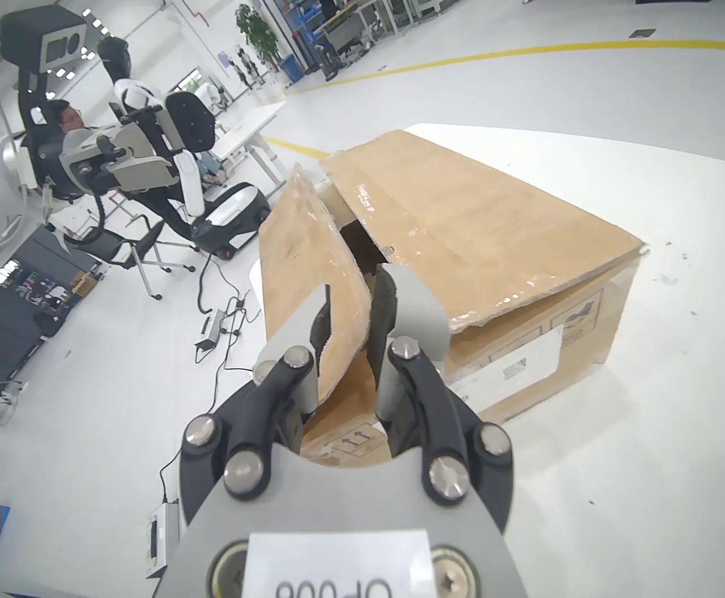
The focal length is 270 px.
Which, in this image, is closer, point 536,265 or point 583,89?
point 536,265

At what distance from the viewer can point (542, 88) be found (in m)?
1.481

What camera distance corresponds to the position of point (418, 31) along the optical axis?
3.433 m

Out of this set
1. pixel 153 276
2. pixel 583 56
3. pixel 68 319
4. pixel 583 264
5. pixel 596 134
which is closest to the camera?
pixel 583 264

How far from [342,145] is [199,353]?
208.6cm

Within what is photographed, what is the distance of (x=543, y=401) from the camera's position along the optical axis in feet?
0.767

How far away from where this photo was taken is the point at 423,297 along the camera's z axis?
0.098m

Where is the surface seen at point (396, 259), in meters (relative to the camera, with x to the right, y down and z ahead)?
(0.027, -0.018, 0.170)

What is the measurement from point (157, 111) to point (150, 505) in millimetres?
1737

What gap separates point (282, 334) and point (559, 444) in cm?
25.9

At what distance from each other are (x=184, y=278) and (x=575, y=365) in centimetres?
275.3

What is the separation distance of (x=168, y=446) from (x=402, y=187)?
1758mm

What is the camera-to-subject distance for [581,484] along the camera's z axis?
0.631 ft

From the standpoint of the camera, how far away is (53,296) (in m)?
3.545

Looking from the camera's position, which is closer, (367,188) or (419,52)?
(367,188)

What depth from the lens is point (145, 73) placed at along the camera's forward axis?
15.364ft

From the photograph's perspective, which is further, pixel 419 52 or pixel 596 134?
pixel 419 52

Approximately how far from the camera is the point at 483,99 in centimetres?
172.5

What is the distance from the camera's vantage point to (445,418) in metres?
0.066

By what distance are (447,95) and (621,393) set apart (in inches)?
96.53

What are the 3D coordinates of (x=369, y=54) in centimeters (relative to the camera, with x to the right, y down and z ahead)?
(26.1, -362.8, 403.7)

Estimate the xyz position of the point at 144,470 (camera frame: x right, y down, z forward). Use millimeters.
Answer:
(-1115, 984, 1369)

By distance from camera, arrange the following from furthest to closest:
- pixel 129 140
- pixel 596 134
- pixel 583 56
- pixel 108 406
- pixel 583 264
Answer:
pixel 108 406
pixel 583 56
pixel 596 134
pixel 129 140
pixel 583 264
